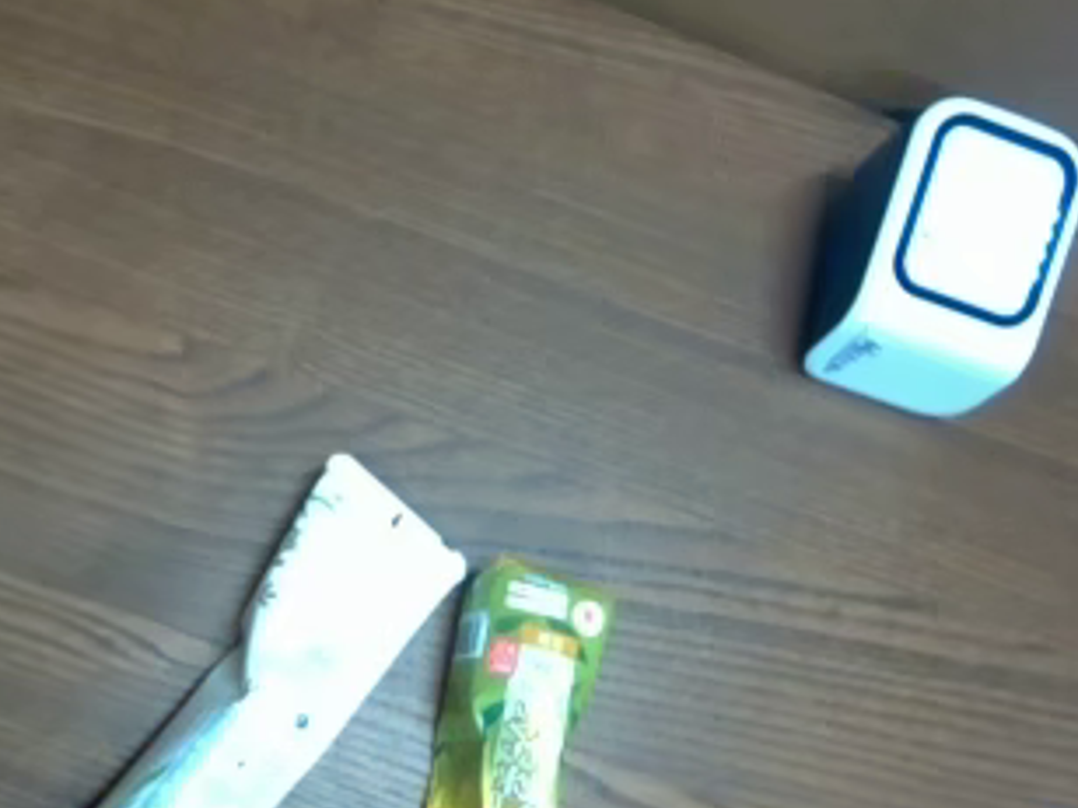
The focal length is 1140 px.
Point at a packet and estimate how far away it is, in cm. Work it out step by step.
Position in the image: (537, 617)
Edge pixels: (440, 728), (560, 753)
Size in pixels = sqrt((560 - 440)**2 + (753 - 728)**2) = 123 px
Real size ~ 4.9 cm
Distance = focal length * real size / size in pixels = 1140 * 4.9 / 123 = 45.4 cm
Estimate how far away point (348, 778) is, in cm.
47.1
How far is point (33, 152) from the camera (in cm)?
50.9
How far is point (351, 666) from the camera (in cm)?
45.2
